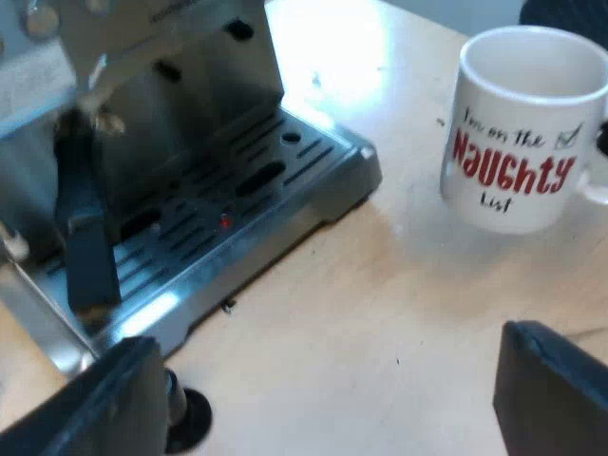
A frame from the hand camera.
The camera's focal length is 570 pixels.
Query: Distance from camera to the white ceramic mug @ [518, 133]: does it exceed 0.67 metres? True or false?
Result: False
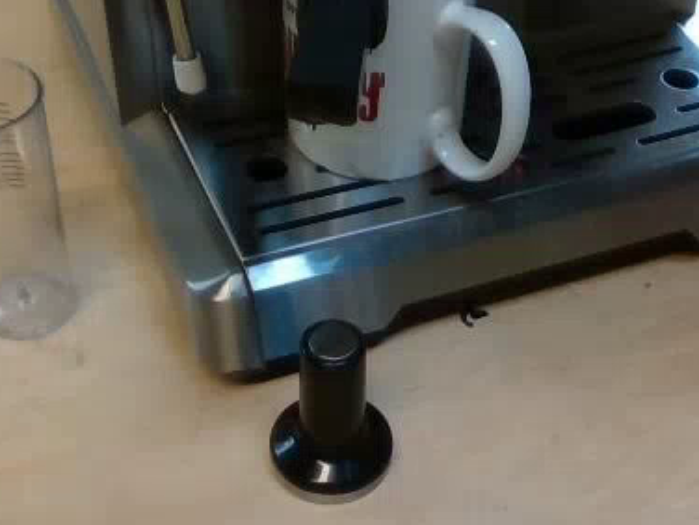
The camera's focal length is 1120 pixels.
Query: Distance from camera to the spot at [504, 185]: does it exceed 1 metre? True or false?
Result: False
